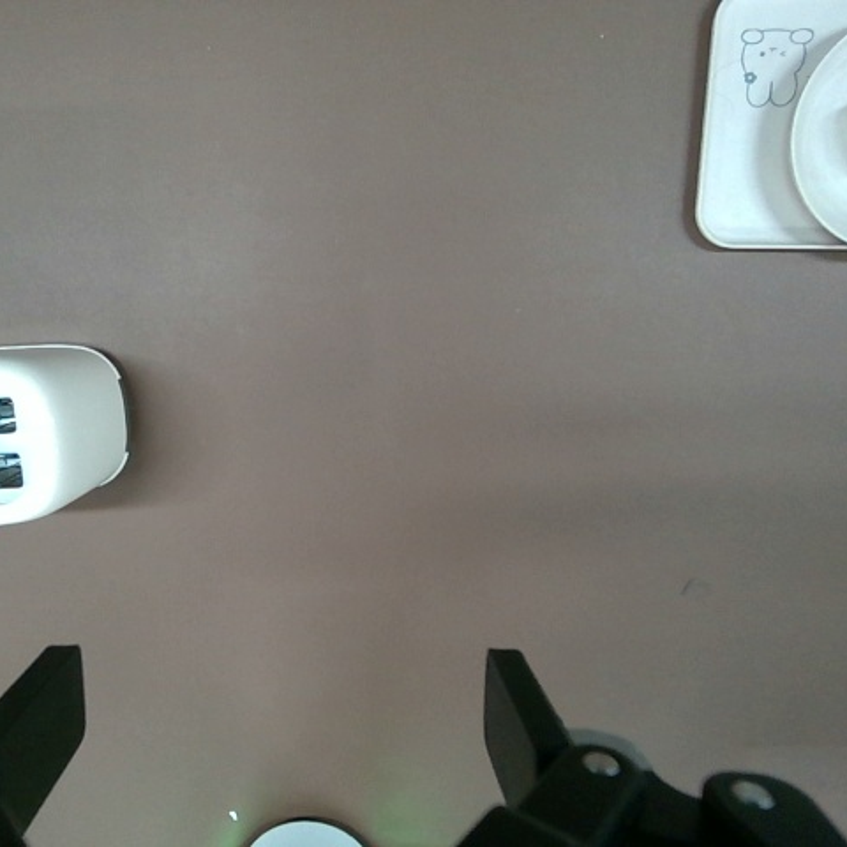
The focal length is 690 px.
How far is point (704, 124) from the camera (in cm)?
59.6
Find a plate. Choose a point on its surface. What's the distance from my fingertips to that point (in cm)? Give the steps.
Where the fingertips would meet: at (283, 689), depth ≈ 16.4 cm
Plate: at (840, 186), depth ≈ 59.9 cm
Ahead = object depth − fingertip depth = 59.9 − 16.4 = 43.5 cm
Right of the fingertips ≈ 46.4 cm
Down from the fingertips ≈ -27.9 cm
Total distance = √(ahead² + right² + down²) = √(43.5² + 46.4² + (-27.9)²) = 69.5 cm
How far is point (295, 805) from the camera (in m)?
0.714
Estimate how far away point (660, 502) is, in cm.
65.1
